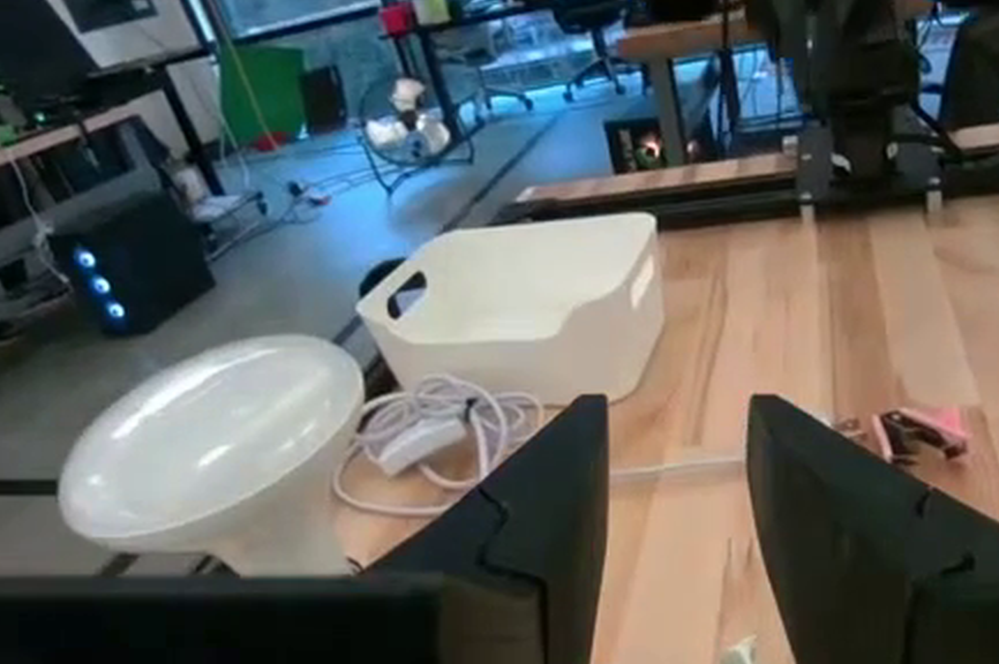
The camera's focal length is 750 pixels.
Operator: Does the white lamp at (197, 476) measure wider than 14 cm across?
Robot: no
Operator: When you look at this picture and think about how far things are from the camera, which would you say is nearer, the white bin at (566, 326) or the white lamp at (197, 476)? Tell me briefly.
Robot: It looks like the white lamp is nearer.
